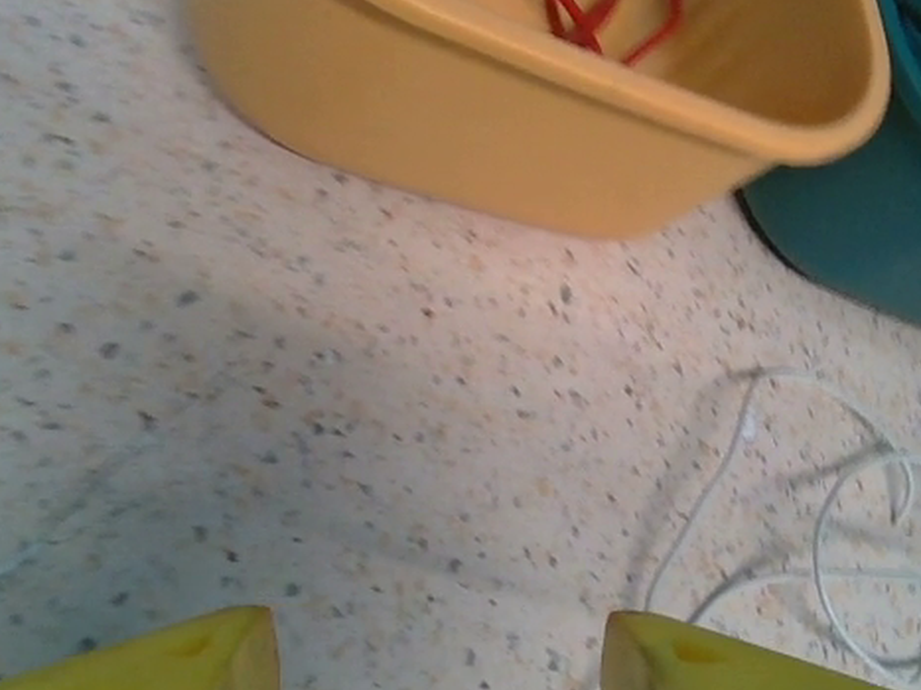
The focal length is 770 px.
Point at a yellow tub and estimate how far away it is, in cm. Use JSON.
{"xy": [438, 89], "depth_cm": 13.9}
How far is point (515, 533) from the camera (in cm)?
16.8
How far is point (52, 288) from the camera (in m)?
0.145
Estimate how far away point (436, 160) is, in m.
0.165
